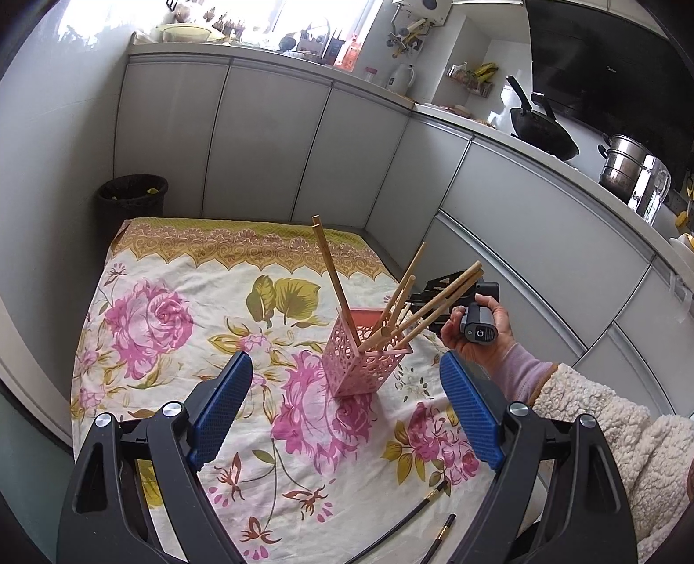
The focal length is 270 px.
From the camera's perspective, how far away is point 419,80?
4.227 feet

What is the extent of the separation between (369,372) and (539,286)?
62.9 centimetres

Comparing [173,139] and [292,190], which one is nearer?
[173,139]

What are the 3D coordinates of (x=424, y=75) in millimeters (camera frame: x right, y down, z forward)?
(472, -1257, 1248)

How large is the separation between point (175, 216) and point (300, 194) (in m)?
0.541

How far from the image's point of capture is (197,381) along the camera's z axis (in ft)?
0.921

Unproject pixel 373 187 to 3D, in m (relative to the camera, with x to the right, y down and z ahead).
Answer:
(0.126, -0.457, 1.252)

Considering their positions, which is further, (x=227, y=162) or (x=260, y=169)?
(x=260, y=169)

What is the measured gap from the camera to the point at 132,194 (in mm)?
695

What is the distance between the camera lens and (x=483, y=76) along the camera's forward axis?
1.100 m

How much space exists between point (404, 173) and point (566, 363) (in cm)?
98.1

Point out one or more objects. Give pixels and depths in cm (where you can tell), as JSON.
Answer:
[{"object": "fleece sleeve", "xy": [612, 427]}, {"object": "flowered cloth", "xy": [171, 269], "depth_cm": 39.3}, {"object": "wok", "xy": [545, 137], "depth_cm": 69.8}, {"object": "steel pot", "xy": [619, 165]}, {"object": "pink lattice holder", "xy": [363, 361], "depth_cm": 29.5}, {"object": "black bin", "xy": [130, 197]}]

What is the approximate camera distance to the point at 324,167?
1.084 m

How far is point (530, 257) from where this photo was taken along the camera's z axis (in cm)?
66.7

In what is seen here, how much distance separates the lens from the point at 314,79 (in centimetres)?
80.2

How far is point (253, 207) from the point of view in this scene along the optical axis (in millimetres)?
1066

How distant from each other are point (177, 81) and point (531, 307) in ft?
4.446

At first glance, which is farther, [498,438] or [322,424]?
[322,424]
